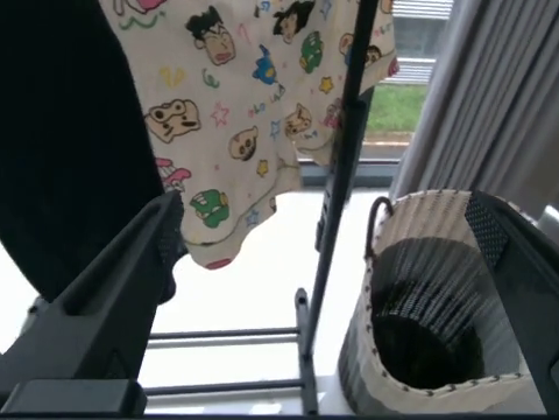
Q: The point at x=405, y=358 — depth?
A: 107.2 cm
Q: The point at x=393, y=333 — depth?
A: 110.2 cm
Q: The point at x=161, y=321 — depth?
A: 112.0 cm
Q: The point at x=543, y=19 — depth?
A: 77.8 cm
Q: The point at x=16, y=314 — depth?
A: 111.4 cm
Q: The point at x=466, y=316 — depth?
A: 100.7 cm
